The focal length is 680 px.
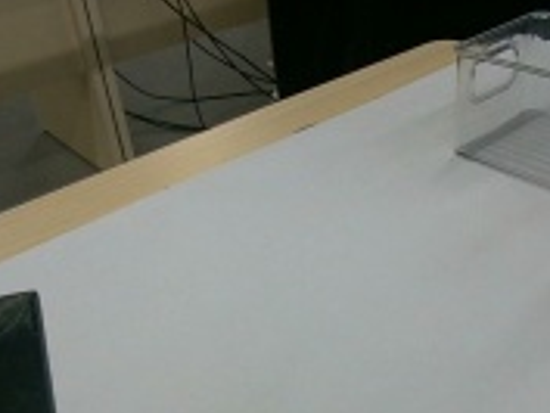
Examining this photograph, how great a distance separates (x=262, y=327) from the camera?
331 mm

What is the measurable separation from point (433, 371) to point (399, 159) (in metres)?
0.206

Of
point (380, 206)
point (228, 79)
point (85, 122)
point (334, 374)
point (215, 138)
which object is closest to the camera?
point (334, 374)

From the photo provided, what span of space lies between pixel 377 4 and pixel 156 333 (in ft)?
4.215

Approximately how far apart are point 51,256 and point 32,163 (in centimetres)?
181.1

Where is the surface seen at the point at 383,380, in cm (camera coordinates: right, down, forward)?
(4.8, 7.7, 29.2)

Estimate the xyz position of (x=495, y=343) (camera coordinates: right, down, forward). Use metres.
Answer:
(0.103, 0.064, 0.305)

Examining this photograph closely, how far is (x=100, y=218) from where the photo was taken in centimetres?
43.8

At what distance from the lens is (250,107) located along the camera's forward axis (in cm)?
215.8

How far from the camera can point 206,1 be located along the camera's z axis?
6.004 feet

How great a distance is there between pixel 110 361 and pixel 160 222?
0.125m

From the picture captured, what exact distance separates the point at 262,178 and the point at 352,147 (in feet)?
0.243

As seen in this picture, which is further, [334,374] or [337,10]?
[337,10]

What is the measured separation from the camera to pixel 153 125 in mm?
2166

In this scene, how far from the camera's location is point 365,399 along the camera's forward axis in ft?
0.931

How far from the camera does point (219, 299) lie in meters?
0.355

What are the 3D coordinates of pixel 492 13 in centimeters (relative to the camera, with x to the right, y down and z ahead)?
(40.9, -36.0, 126.9)

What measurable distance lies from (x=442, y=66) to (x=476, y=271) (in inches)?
13.47

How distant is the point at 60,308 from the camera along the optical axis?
36.2cm

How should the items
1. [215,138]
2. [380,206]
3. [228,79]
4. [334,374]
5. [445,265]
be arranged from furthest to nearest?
[228,79] > [215,138] > [380,206] > [445,265] > [334,374]

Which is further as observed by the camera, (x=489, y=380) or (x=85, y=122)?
(x=85, y=122)

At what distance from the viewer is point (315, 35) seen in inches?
64.48

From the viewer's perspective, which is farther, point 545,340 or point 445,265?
point 445,265
